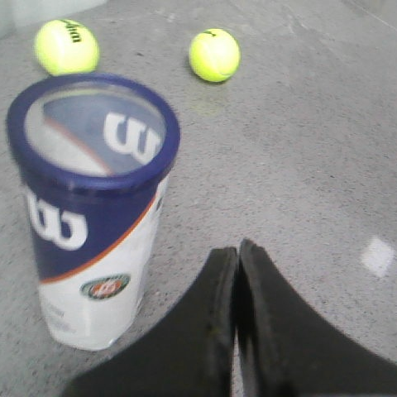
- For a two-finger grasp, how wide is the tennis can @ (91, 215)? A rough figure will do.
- About 65mm across.
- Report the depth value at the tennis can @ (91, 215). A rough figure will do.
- The depth is 181mm.
